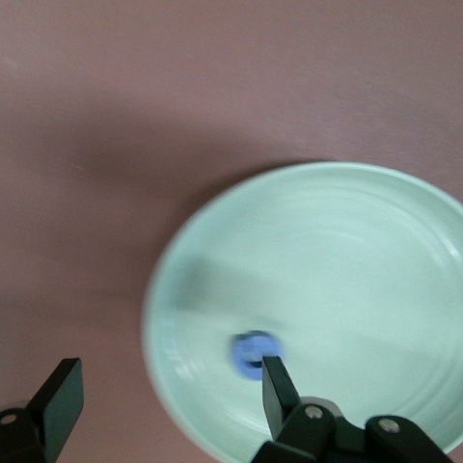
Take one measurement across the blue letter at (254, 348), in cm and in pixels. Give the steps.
Physical size ≈ 3.2 cm
Opposite edges: (235, 370), (269, 333)
Apparent size = √((269 − 235)² + (370 − 333)²) = 50 px
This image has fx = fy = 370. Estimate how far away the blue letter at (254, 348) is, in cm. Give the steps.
Depth = focal length × physical size / apparent size = 370 × 3.2 / 50 = 23.7 cm
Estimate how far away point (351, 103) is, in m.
0.195
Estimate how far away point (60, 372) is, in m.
0.136
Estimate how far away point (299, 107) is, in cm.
19.8
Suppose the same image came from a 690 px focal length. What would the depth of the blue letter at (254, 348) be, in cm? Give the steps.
Depth = focal length × physical size / apparent size = 690 × 3.2 / 50 = 44.2 cm
